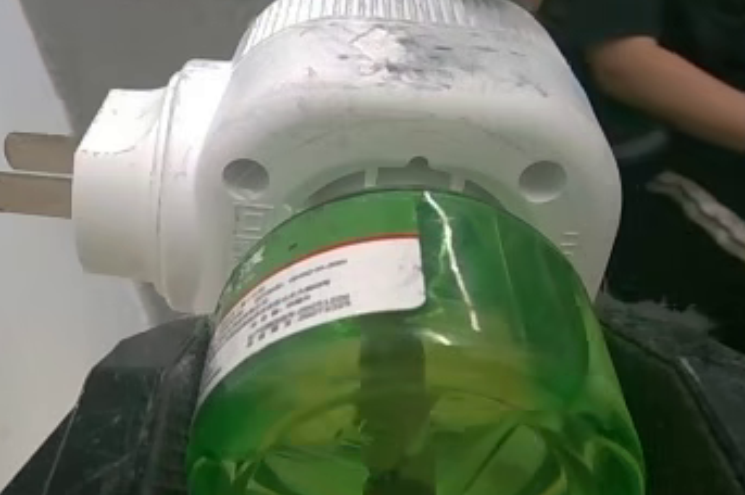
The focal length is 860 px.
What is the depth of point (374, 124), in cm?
9.8
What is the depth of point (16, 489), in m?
0.067
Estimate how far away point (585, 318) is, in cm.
8.0
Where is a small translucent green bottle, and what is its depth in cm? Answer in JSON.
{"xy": [415, 461], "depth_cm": 7.6}
